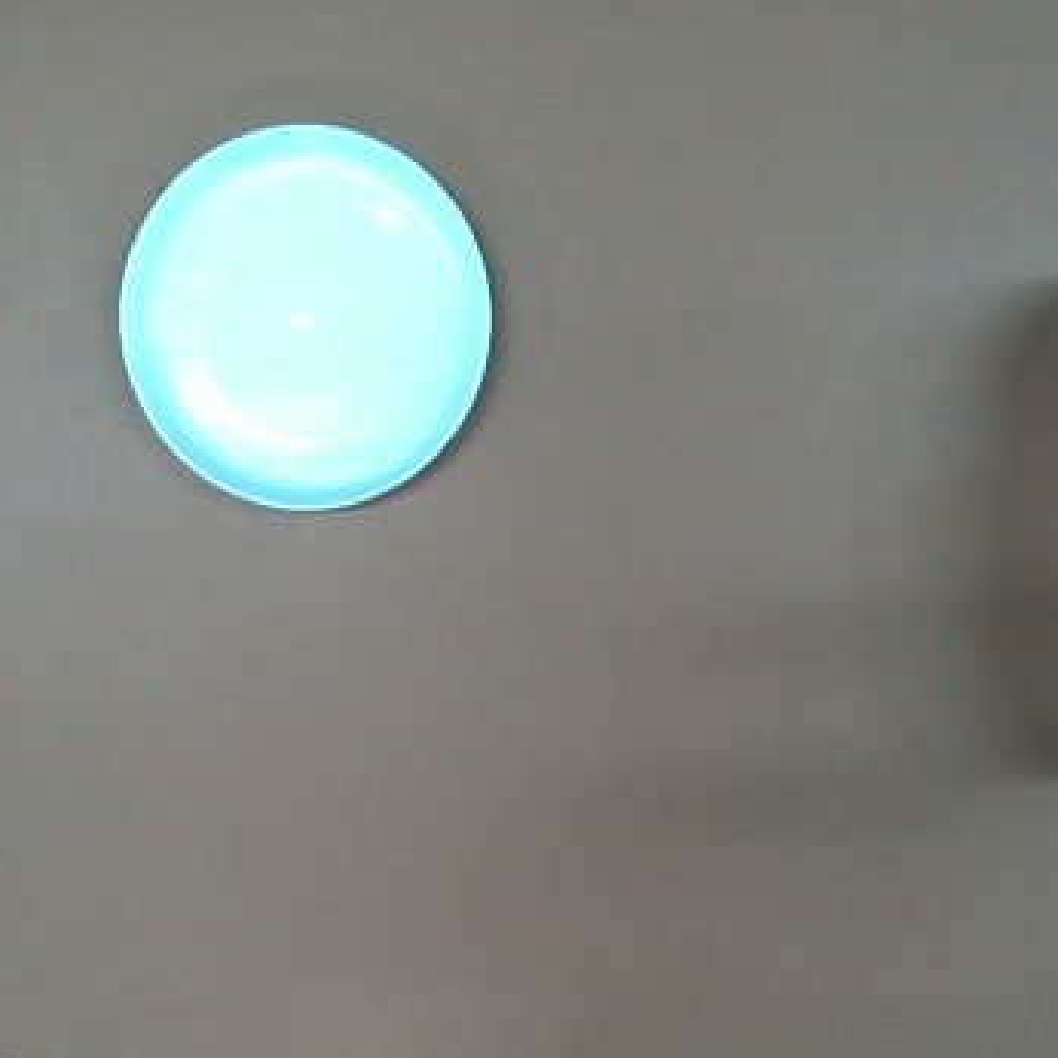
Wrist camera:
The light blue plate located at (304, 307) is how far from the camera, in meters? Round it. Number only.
0.60
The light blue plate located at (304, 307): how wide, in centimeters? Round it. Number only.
19
